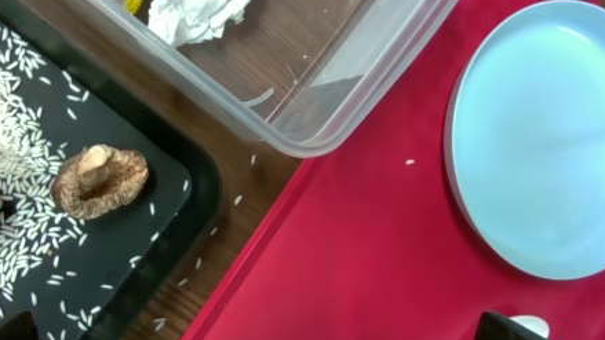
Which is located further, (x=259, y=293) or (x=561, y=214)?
(x=561, y=214)

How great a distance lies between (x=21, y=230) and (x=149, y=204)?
0.217 ft

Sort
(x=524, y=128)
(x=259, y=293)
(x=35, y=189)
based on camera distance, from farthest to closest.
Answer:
(x=524, y=128) → (x=259, y=293) → (x=35, y=189)

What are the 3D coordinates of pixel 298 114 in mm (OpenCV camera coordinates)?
(-3, -27, 223)

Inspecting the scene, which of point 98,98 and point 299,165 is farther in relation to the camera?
point 299,165

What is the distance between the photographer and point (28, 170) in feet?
0.72

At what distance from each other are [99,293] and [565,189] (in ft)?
1.05

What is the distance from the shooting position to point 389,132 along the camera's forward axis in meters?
0.29

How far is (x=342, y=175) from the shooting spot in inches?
10.94

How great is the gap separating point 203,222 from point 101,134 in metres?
0.07

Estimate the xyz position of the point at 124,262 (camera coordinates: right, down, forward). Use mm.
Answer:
(-97, 50, 235)

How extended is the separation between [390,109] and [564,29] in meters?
0.15

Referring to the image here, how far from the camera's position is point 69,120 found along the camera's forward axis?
0.23m

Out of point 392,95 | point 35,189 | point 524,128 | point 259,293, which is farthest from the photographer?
point 524,128

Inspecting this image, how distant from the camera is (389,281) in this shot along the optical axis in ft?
0.95

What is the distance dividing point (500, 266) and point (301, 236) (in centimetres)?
14.9

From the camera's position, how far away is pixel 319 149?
0.17 m

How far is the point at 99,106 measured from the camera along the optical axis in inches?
9.06

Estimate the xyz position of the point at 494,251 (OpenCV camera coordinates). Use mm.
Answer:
(130, 56, 319)

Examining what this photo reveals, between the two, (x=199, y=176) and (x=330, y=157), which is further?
(x=330, y=157)

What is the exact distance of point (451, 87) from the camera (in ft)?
1.00

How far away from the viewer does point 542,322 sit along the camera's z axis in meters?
0.32

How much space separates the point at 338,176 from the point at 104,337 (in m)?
0.16
